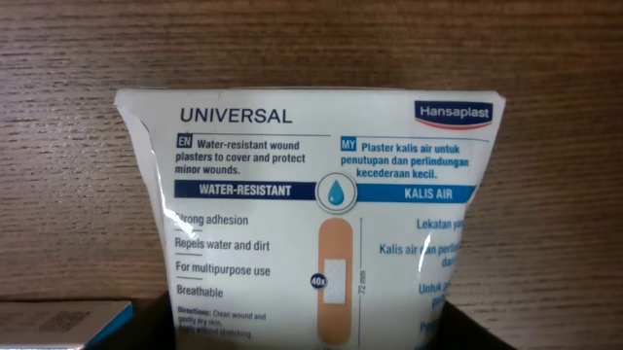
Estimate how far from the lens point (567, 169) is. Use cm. 11.3cm
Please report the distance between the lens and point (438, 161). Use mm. 62mm
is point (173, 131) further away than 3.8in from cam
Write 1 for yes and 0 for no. 0
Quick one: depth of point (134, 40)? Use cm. 10.3cm
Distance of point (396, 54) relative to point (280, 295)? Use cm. 8.5cm
